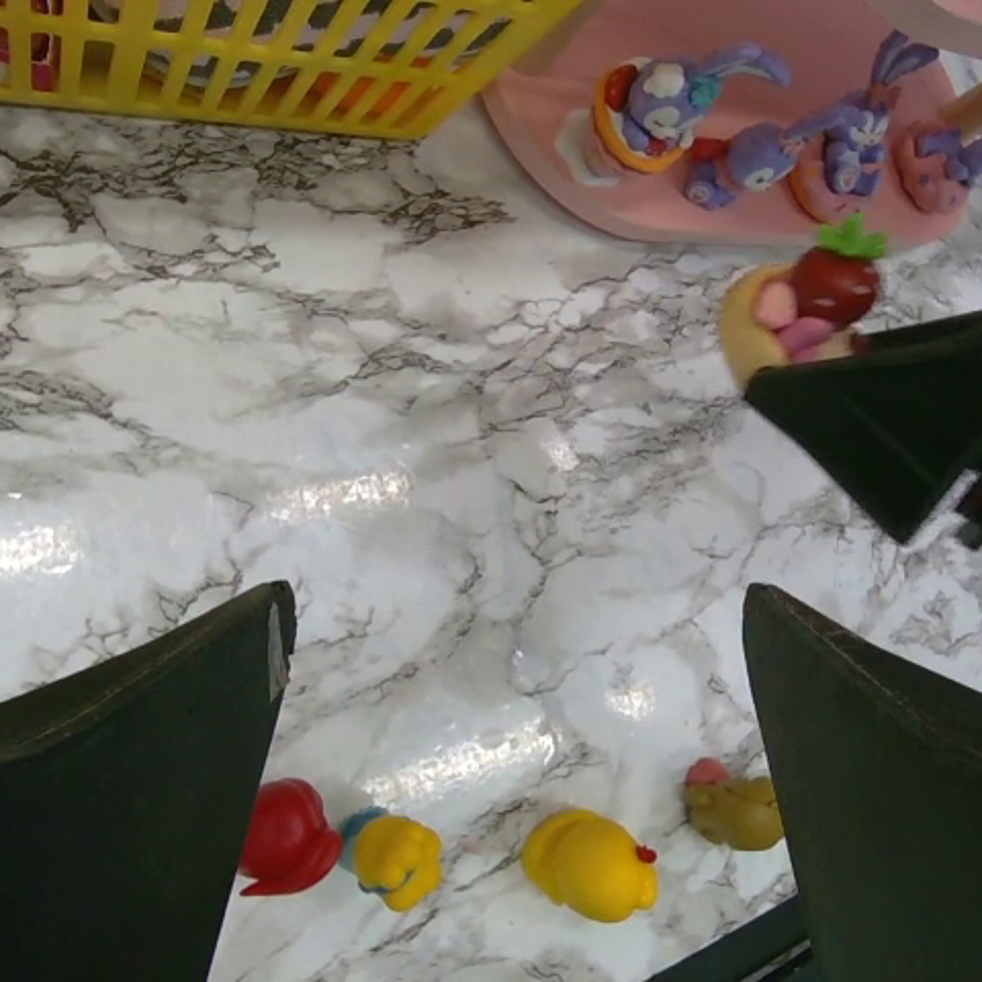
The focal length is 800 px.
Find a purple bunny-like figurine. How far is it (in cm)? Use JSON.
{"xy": [745, 162], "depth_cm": 39.1}
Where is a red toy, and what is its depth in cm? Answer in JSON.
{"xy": [291, 847], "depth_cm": 26.3}
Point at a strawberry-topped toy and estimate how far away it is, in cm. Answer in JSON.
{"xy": [786, 316], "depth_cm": 21.6}
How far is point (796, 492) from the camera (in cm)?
47.7
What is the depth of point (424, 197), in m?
0.377
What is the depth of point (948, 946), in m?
0.075
